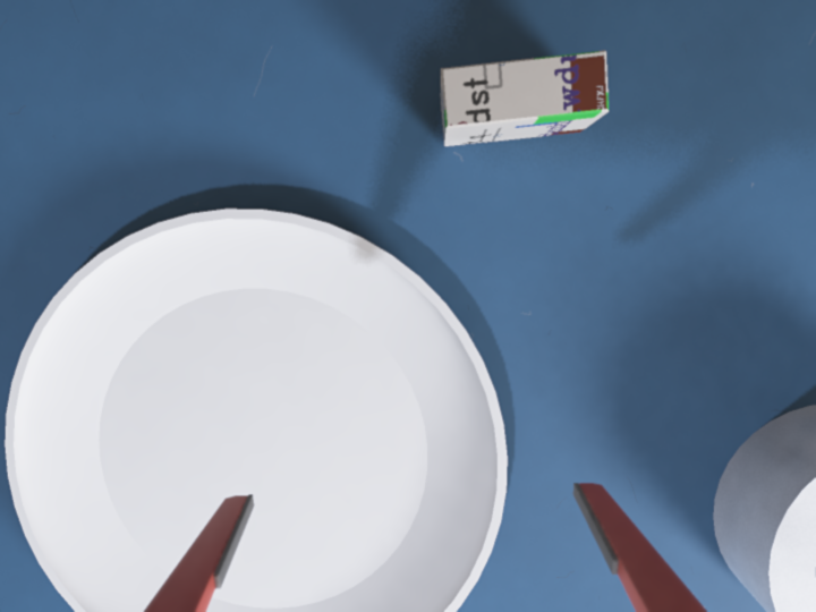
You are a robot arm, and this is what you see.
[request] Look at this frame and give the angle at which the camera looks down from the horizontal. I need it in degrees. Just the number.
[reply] 82
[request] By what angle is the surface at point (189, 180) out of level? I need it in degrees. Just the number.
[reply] 0
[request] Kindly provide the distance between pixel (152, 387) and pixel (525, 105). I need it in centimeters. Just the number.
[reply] 22.7
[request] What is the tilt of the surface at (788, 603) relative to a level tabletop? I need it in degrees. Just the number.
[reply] 0
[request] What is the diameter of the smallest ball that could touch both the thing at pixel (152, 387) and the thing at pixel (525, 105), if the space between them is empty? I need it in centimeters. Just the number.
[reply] 5.7
